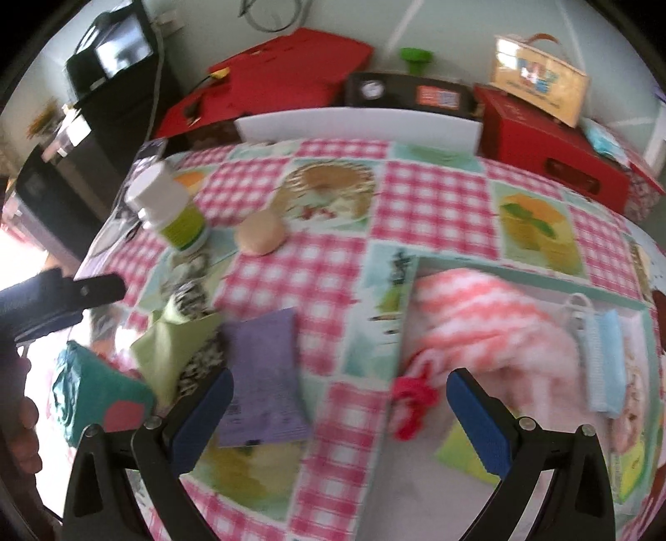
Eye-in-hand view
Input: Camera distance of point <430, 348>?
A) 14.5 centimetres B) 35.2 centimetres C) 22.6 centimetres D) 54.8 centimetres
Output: A) 14.5 centimetres
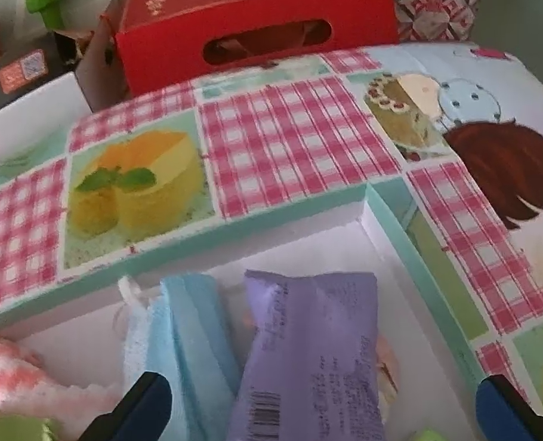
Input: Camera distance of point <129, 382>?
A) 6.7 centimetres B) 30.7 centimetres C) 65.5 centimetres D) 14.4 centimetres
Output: D) 14.4 centimetres
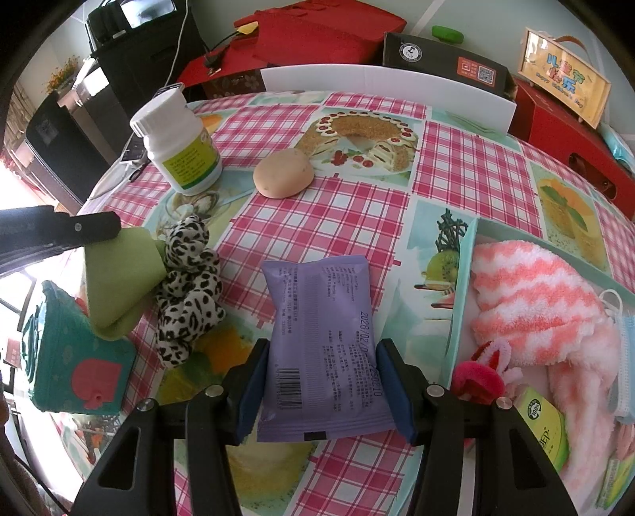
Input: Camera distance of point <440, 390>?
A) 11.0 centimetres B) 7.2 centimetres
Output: B) 7.2 centimetres
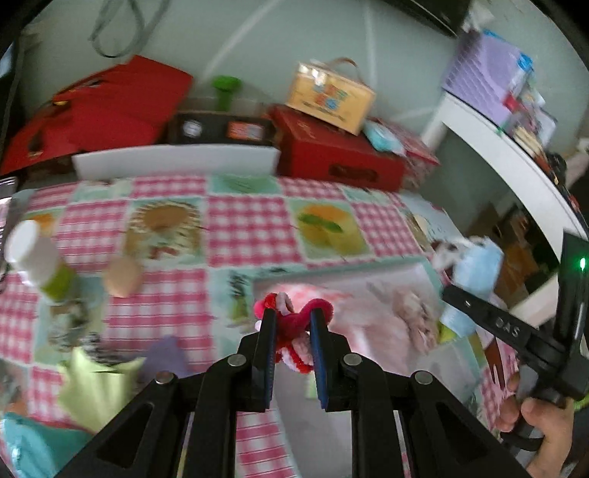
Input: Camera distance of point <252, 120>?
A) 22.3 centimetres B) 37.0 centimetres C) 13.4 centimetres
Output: B) 37.0 centimetres
